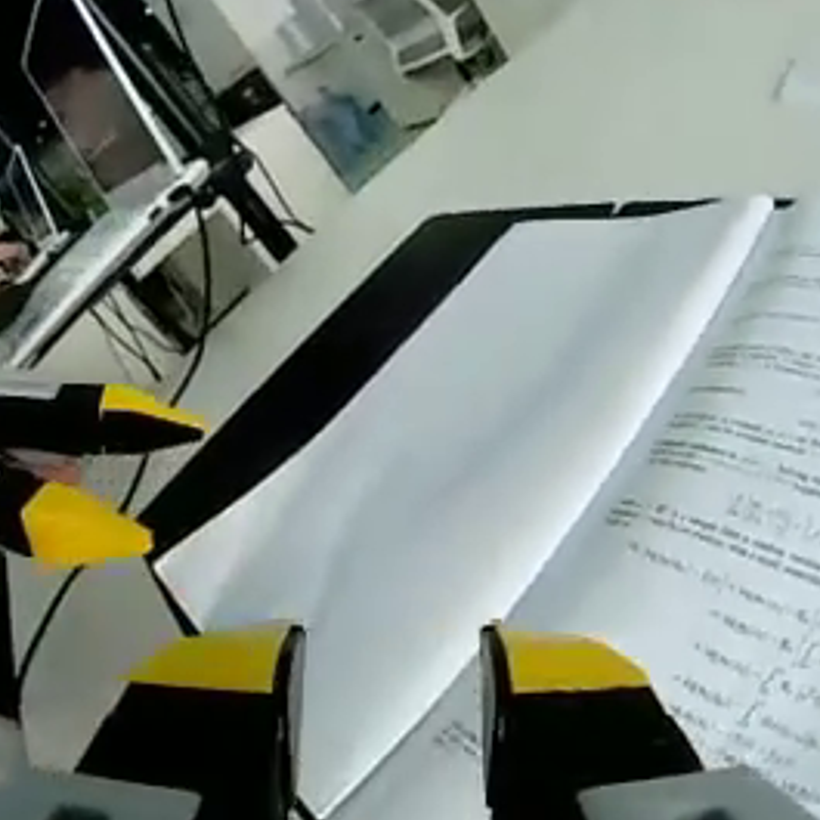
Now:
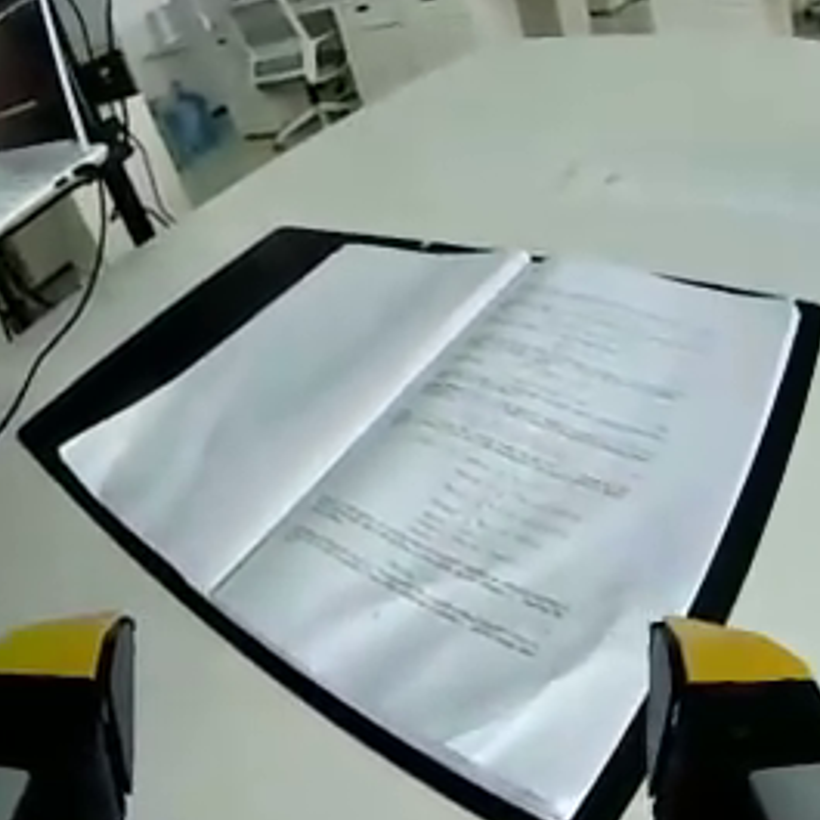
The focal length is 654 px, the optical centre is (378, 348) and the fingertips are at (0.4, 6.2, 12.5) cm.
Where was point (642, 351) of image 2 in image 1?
out of view
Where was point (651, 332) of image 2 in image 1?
out of view
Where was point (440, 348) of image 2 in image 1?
[681, 360]
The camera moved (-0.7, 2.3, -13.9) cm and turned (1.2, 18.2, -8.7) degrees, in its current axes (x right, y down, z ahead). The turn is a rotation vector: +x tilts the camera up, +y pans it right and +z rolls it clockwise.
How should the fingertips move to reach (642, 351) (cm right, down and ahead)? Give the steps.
In image 1: out of view, so can't triangulate
Estimated depth: about 32.8 cm
Right of the camera: about 14.0 cm
Down from the camera: about 0.2 cm
From the fingertips = (right, down, depth) - fingertips = (14.0, 0.2, 32.8) - (0.4, 6.2, 12.5) = (13.6, -6.0, 20.3) cm
Would the fingertips close on that exact spot? no
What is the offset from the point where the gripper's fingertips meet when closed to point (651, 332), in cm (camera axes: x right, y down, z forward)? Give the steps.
In image 1: out of view, so can't triangulate
Estimated depth: about 33.8 cm
Right of the camera: about 15.0 cm
Down from the camera: about -0.9 cm
From the fingertips = (right, down, depth) - fingertips = (15.0, -0.9, 33.8) - (0.4, 6.2, 12.5) = (14.6, -7.1, 21.3) cm
Would the fingertips close on that exact spot? no
